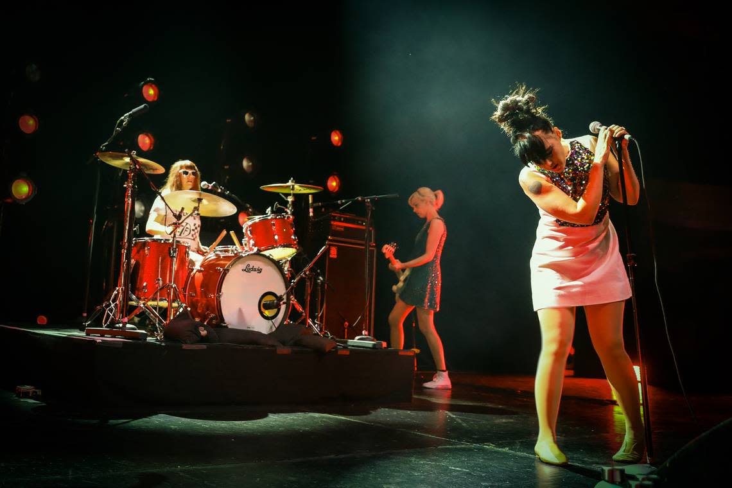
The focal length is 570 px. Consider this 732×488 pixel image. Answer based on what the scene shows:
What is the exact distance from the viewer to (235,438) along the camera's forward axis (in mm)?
2996

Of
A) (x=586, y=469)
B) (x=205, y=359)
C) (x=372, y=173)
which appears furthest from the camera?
(x=372, y=173)

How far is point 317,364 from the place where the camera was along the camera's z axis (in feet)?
14.2

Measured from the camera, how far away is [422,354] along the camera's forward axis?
899 cm

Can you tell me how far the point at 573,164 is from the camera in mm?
2826

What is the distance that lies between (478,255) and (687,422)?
4.90 m

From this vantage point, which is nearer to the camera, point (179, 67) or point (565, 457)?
point (565, 457)

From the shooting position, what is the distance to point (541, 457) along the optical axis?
8.89 feet

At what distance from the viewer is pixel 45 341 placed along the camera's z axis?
3.90 meters

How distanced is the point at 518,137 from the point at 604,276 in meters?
0.78

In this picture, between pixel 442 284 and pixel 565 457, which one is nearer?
pixel 565 457

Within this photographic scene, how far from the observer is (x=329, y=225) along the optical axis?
25.0ft

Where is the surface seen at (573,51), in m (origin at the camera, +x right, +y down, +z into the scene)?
(2.55, -2.38, 7.08)

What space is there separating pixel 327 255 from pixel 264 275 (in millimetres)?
1783

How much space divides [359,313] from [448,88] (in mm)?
3638

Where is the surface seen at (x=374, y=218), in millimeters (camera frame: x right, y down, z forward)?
(143, -419, 9492)

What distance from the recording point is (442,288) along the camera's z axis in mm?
9172

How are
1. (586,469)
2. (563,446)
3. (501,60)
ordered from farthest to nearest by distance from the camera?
(501,60)
(563,446)
(586,469)

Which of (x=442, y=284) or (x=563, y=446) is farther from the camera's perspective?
(x=442, y=284)

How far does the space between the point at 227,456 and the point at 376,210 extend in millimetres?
7173

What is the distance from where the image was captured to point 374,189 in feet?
31.1

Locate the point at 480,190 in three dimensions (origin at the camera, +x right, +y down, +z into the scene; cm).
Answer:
(179, -84, 898)

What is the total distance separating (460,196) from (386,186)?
4.01 ft
